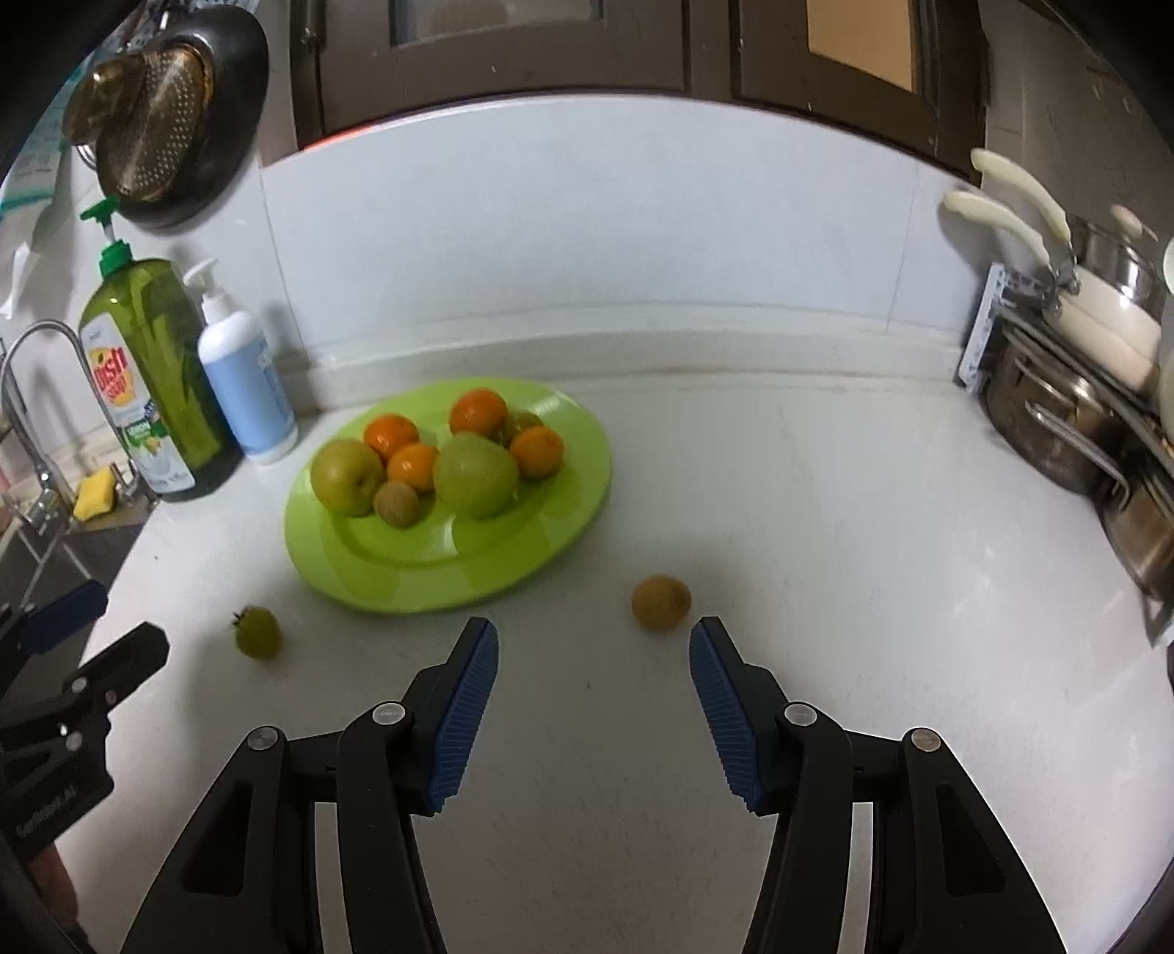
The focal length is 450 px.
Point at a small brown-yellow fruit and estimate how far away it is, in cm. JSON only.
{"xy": [660, 602], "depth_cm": 20.2}
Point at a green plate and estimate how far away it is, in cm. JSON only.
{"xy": [579, 478], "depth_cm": 27.1}
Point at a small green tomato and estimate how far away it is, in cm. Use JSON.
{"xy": [257, 632], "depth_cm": 18.7}
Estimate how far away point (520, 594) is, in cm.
23.3
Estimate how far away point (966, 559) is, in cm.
23.2
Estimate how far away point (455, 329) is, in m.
0.36
